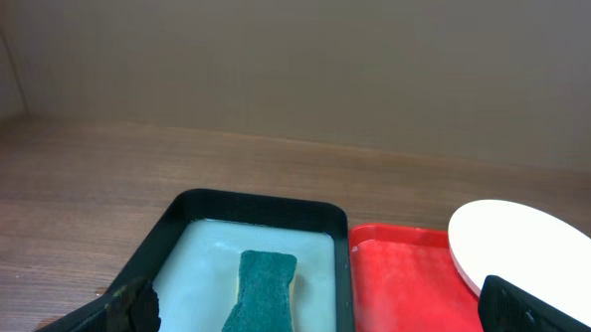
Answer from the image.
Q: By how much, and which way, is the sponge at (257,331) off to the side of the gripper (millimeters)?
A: About 44 mm left, I think.
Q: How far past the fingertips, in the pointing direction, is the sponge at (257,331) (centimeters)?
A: Close to 9 cm.
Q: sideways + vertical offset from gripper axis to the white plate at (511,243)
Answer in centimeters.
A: The gripper should go 23 cm right and 17 cm down.
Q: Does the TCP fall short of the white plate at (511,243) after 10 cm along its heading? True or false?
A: true
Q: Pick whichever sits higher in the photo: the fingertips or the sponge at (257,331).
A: In the photo, the fingertips appear higher than the sponge at (257,331).
